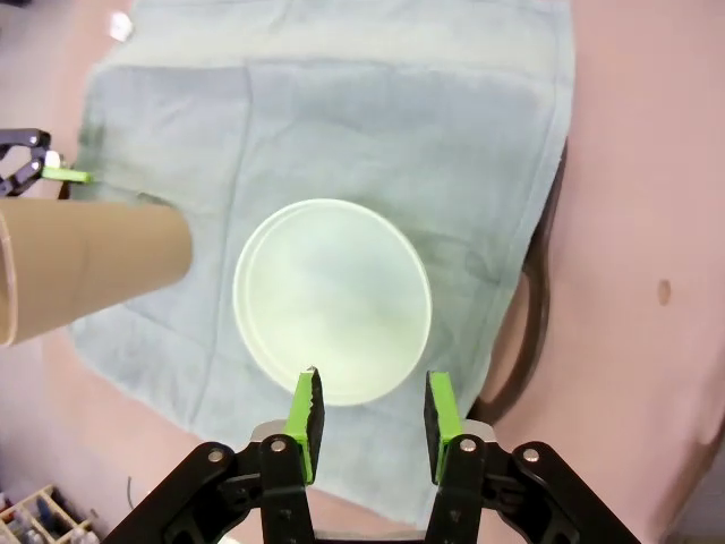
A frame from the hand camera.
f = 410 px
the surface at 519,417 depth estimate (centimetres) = 25
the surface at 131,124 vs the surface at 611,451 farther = surface at 131,124
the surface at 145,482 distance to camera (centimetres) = 39
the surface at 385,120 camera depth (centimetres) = 23
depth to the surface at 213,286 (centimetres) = 30
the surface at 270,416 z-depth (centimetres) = 29
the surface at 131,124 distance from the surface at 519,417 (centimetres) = 38
